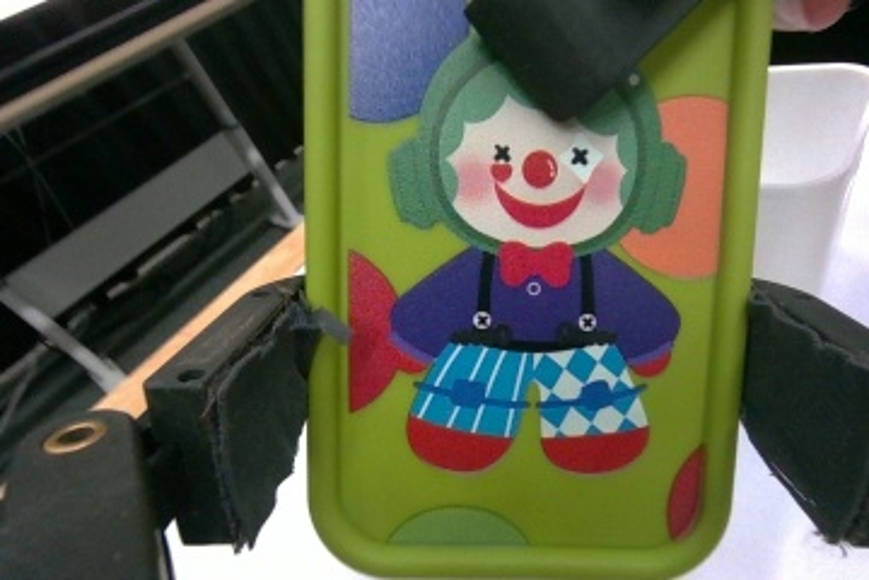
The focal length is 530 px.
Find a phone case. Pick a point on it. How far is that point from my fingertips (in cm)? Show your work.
Where the fingertips would meet: at (521, 321), depth ≈ 11.2 cm
Phone case: at (532, 240), depth ≈ 9.1 cm
Ahead = object depth - fingertip depth = 9.1 - 11.2 = -2.1 cm
Right of the fingertips ≈ 0.0 cm
Down from the fingertips ≈ -1.5 cm
Distance = √(ahead² + right² + down²) = √((-2.1)² + 0.0² + (-1.5)²) = 2.6 cm
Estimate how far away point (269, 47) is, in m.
2.12
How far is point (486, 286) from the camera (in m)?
0.09
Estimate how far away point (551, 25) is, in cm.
7.8
